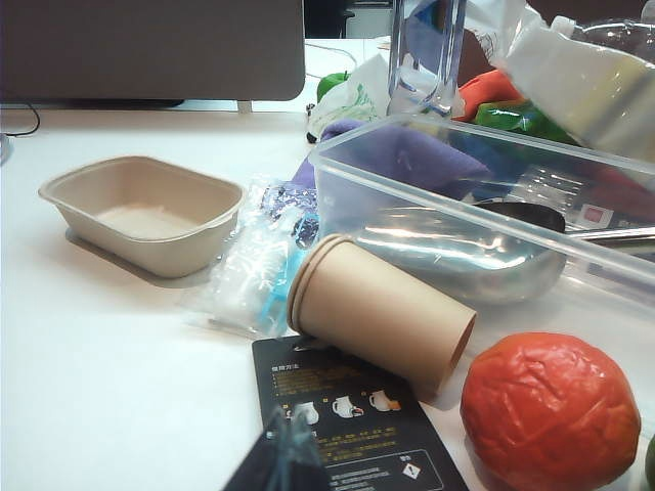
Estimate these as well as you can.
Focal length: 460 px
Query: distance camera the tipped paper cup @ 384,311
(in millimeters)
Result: 260 mm
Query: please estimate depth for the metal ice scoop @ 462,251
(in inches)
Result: 11.2 in
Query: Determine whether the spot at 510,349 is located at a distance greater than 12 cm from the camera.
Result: yep
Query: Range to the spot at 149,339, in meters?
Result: 0.312 m
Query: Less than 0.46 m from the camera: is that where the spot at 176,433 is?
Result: yep
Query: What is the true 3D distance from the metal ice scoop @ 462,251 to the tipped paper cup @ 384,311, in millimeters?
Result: 65 mm
